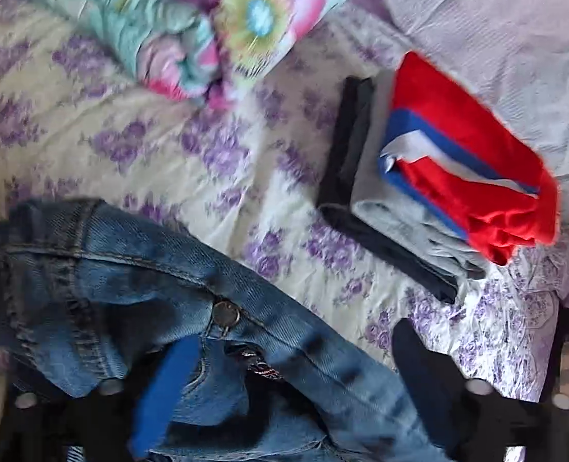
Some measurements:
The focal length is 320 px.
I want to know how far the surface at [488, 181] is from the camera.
28.3 cm.
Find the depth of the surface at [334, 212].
32.3 cm.
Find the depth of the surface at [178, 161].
23.7 cm.
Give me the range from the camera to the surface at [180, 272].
11.1 cm.
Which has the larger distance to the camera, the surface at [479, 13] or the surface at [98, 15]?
The surface at [479, 13].
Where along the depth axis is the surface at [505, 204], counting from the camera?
26.0 cm.
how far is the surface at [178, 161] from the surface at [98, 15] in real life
16.8 cm.
